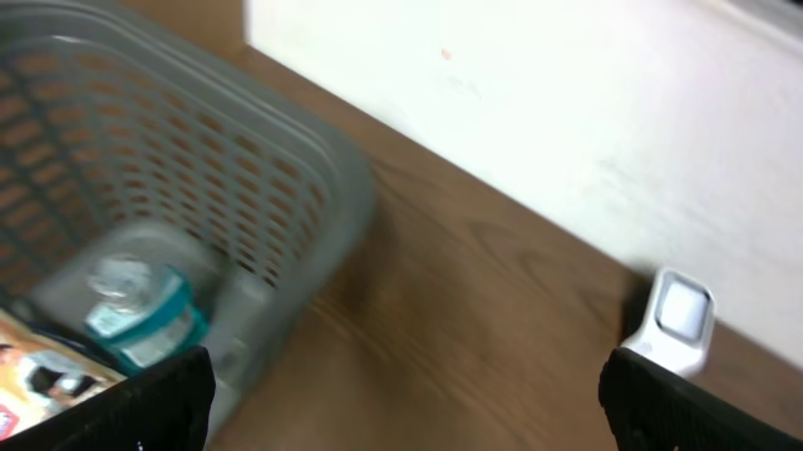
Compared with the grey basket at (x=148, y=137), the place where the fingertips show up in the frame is lower.
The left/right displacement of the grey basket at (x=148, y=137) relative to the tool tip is 0.231 m to the left.
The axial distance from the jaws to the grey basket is 0.292 m.
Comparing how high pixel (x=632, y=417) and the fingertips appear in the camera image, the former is lower.
